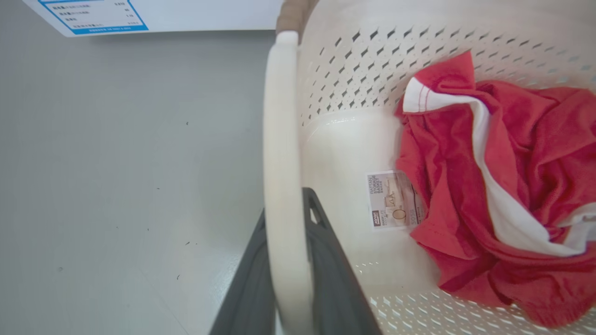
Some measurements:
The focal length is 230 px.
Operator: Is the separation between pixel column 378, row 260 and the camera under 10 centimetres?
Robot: No.
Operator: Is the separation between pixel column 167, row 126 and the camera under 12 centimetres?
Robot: No.
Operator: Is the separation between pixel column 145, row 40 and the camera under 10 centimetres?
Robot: No.
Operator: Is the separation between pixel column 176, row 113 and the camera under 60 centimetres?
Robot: Yes.
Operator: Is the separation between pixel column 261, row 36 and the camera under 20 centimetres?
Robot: No.
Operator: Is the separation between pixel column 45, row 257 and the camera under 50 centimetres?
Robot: Yes.
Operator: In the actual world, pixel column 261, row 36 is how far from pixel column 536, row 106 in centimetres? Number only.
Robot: 27.1
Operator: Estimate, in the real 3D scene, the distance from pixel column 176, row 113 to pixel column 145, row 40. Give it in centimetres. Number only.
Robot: 9.3
